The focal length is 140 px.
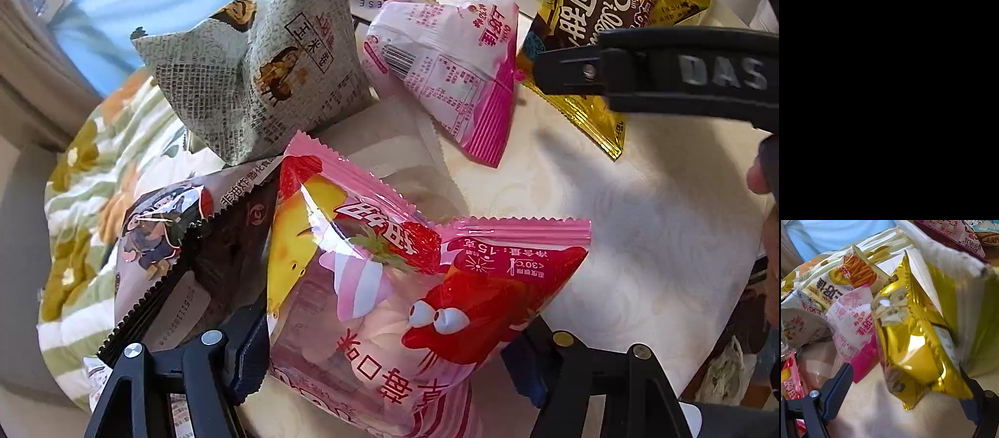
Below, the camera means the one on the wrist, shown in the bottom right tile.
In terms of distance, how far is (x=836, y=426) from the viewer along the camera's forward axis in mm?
132

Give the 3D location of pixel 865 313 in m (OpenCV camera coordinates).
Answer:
(-0.028, -0.017, 0.155)

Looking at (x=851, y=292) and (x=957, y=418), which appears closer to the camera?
(x=957, y=418)

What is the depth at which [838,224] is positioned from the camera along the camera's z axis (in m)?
1.007

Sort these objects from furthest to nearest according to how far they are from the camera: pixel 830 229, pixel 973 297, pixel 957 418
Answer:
1. pixel 830 229
2. pixel 957 418
3. pixel 973 297

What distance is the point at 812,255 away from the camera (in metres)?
1.201

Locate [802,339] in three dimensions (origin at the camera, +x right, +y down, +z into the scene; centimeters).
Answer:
(-12.2, 1.4, 16.4)

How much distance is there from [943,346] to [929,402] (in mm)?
88

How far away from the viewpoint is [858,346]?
15.3 cm

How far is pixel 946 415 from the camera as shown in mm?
105

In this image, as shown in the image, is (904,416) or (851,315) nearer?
(904,416)

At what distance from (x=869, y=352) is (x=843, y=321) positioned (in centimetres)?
4.6

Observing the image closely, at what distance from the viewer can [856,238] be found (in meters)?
1.152

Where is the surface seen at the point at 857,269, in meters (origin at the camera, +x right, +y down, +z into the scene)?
(-0.049, -0.088, 0.187)

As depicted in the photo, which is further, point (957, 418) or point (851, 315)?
point (851, 315)

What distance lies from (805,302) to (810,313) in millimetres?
20

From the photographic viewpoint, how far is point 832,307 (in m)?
0.161

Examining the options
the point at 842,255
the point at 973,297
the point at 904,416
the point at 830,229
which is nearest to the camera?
the point at 973,297

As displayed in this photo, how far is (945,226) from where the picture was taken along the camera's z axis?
0.139 m

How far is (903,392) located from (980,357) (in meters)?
0.066

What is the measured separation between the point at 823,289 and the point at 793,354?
0.357 feet

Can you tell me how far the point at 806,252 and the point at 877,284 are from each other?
5.004 ft

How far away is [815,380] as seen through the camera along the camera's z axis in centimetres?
14.7
